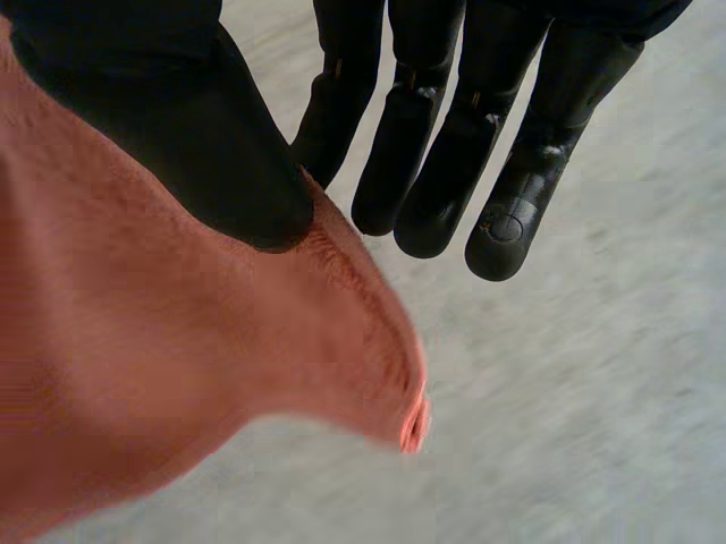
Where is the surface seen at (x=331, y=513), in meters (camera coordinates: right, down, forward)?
(-0.033, 0.301, 0.543)

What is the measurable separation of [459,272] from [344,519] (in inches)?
13.50

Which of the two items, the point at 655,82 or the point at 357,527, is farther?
the point at 655,82

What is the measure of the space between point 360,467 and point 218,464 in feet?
0.56

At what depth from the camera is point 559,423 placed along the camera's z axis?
0.59 meters

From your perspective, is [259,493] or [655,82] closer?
[259,493]

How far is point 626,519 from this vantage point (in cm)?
58.6

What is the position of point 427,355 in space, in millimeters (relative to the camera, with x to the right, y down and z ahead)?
(88, 113, 578)

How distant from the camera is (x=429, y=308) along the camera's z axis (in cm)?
58.7

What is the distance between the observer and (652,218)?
2.093 feet

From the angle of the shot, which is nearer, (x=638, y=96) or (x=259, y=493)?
(x=259, y=493)

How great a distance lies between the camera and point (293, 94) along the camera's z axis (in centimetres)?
59.4

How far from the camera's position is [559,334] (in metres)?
0.60

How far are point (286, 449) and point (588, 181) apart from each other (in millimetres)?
547

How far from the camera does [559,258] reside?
61.6 centimetres

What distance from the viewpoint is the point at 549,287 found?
1.998ft

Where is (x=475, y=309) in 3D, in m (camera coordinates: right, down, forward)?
(0.155, 0.055, 0.594)

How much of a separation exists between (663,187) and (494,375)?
37.6 centimetres

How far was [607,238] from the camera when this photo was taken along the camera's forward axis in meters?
0.63

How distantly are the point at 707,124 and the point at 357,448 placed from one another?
69.3 cm

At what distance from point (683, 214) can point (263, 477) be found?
0.68 meters
